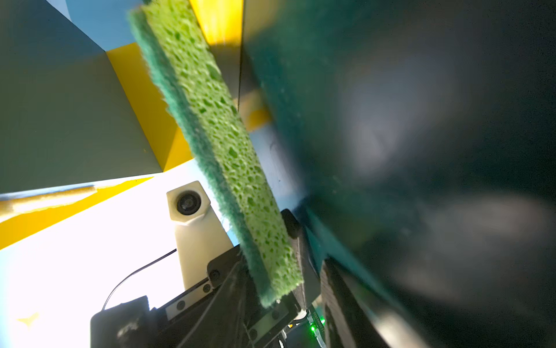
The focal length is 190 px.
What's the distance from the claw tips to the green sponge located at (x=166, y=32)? About 108 millimeters from the green sponge located at (x=166, y=32).
